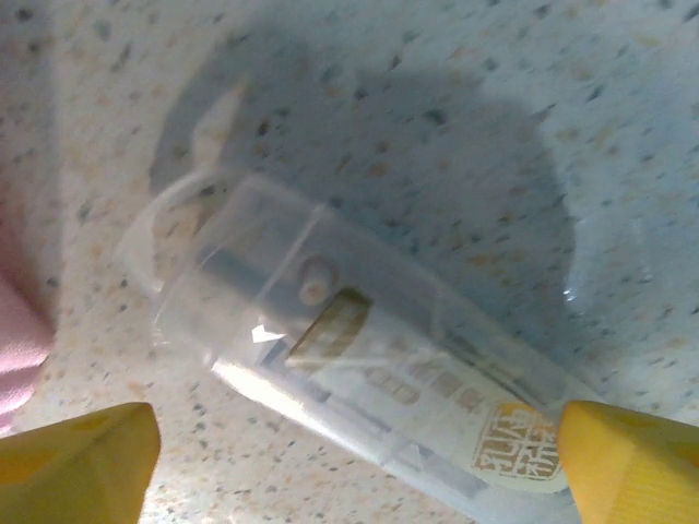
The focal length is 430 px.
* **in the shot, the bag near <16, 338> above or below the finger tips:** above
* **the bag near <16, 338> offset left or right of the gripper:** 8.4 cm to the left
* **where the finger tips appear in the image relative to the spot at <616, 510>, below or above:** above
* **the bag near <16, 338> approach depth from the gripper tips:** 1.7 cm
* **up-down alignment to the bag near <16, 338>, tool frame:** 1.0 cm up
